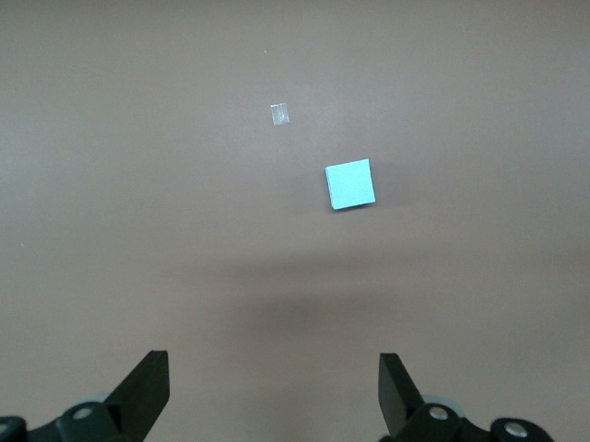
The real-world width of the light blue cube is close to 6.4 cm.
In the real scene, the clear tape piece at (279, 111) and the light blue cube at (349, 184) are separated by 15.2 cm, point to point.
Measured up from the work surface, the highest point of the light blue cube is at 1.9 cm.
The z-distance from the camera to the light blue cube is 53.1 cm.
